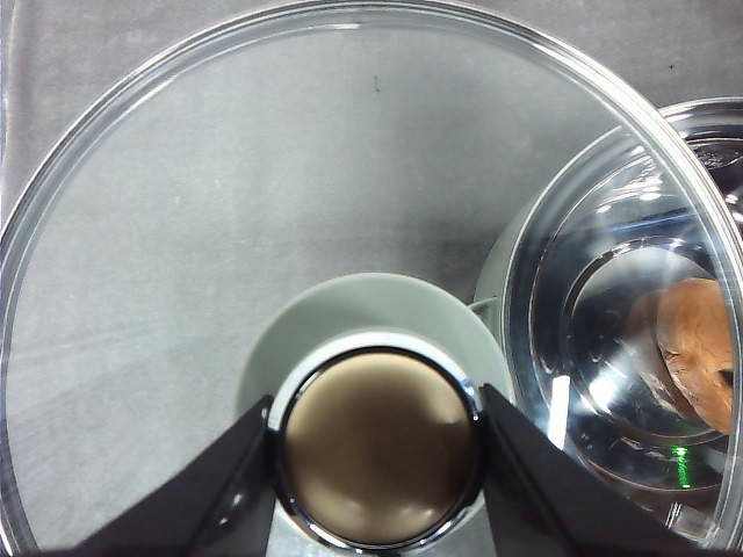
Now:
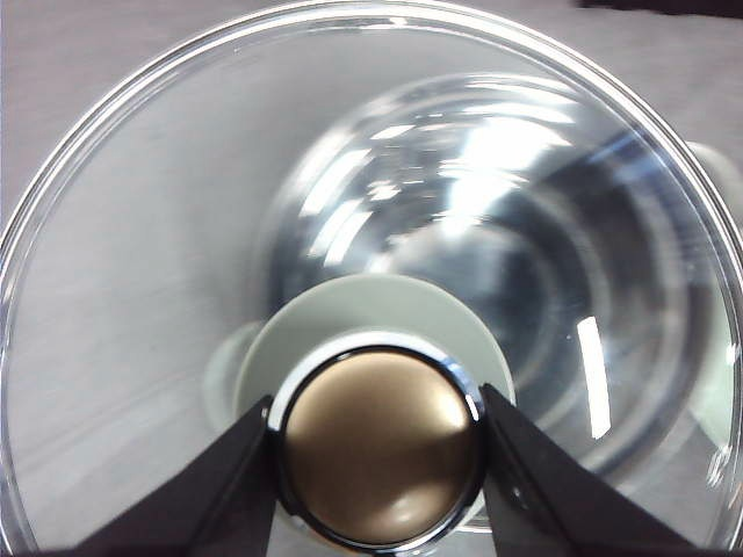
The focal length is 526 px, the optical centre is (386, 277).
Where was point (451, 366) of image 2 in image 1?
moved
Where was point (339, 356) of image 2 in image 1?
moved
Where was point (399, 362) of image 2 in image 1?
moved
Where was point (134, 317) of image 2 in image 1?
[328, 256]
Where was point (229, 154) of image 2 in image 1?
[454, 123]
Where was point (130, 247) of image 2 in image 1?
[341, 190]
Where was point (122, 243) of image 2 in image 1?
[334, 183]
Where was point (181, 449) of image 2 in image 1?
hidden
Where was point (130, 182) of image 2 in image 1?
[355, 128]
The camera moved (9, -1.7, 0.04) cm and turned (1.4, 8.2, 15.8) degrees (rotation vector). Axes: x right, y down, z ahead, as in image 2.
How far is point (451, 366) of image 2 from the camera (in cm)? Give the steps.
In image 1: it moved, so can't triangulate
Depth by eye ≈ 10.7 cm
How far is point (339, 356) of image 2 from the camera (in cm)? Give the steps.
In image 1: it moved, so can't triangulate
Depth by eye ≈ 10.6 cm
